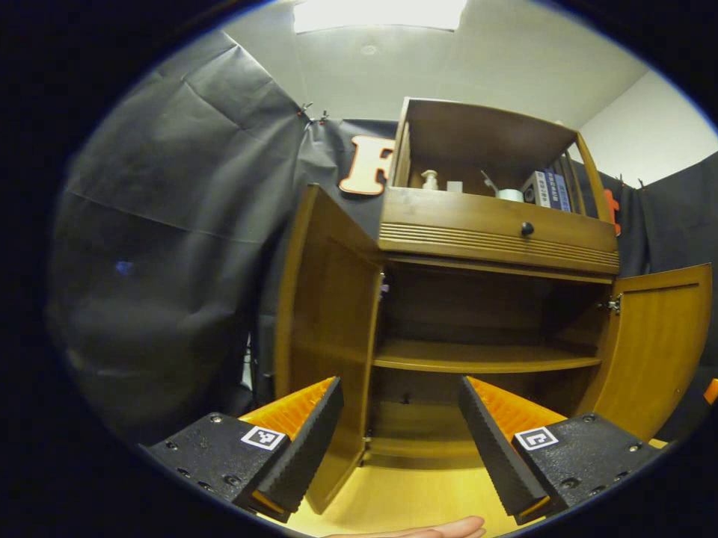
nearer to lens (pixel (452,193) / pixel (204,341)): pixel (452,193)
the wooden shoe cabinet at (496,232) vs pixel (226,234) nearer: the wooden shoe cabinet at (496,232)
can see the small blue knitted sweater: no
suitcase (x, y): no suitcase in view
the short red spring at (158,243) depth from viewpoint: not in this picture
